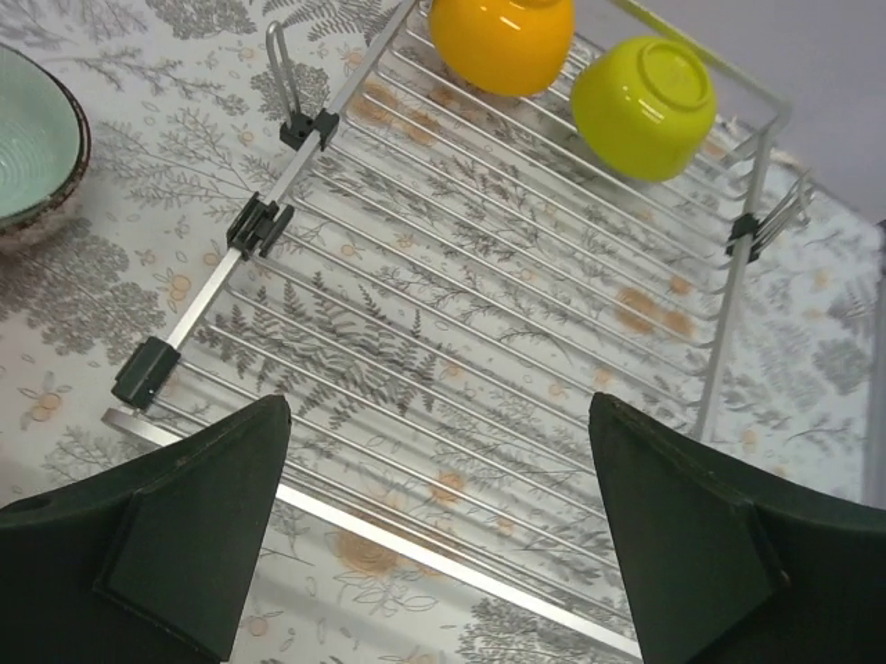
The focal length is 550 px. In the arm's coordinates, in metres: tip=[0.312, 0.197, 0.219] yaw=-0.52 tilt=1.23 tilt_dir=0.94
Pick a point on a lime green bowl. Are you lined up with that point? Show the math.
Lime green bowl: pixel (644, 100)
Spot straight below the gripper: (342, 475)
Offset right in the picture ≈ 0.176 m
Offset up in the picture ≈ 0.250 m
Picture right, in the arm's axes = (cos(yaw), sin(yaw)) = (cos(-0.52), sin(-0.52)) = (0.868, -0.497)
Picture up, in the arm's axes = (-sin(yaw), cos(yaw)) = (0.497, 0.868)
Move = offset right × picture right + offset up × picture up = 0.176 × (0.868, -0.497) + 0.250 × (0.497, 0.868) = (0.277, 0.130) m
Target = tip + move = (0.312, 0.197) + (0.277, 0.130) = (0.589, 0.327) m
Distance to move = √(0.277² + 0.130²) = 0.306 m
Lined up (within 0.02 m)? 0.306 ≥ 0.02, so no
